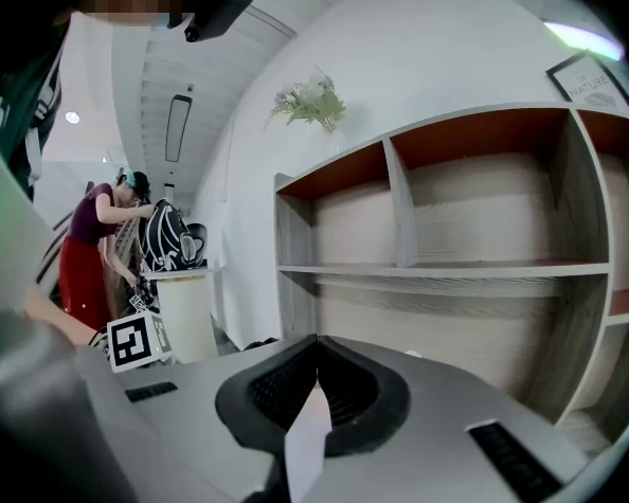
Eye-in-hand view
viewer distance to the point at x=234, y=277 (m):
1.092
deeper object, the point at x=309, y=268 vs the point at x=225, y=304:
point at x=225, y=304
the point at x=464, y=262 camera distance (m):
0.244
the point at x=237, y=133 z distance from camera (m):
1.196
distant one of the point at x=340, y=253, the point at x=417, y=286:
point at x=340, y=253
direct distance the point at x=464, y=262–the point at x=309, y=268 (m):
0.321
